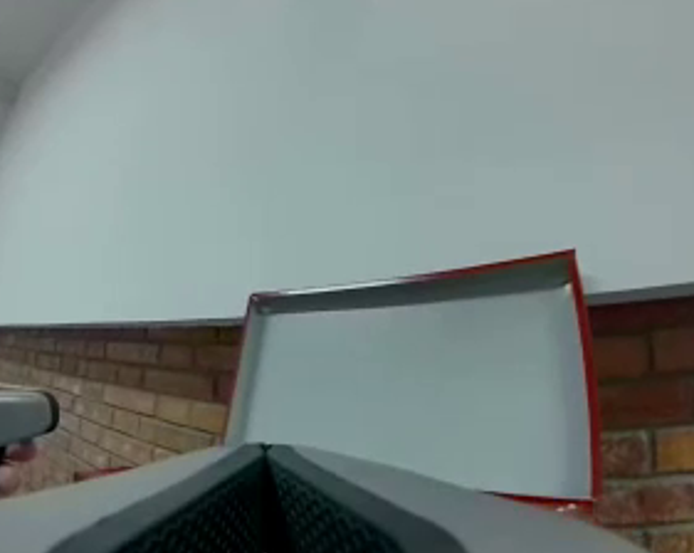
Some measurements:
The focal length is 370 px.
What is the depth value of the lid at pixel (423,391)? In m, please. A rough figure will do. The camera is 0.36 metres from the lid at pixel (423,391).
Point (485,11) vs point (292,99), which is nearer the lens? Point (485,11), it seems.
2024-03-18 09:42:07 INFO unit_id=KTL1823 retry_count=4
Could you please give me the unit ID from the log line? KTL1823
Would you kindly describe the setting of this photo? It looks like an indoor space with a large plain white surface and a brick wall.
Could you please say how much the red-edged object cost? I can't tell its price from the photo.
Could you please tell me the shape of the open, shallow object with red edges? Roughly rectangular
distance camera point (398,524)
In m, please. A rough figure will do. Somewhere near 0.07 metres.
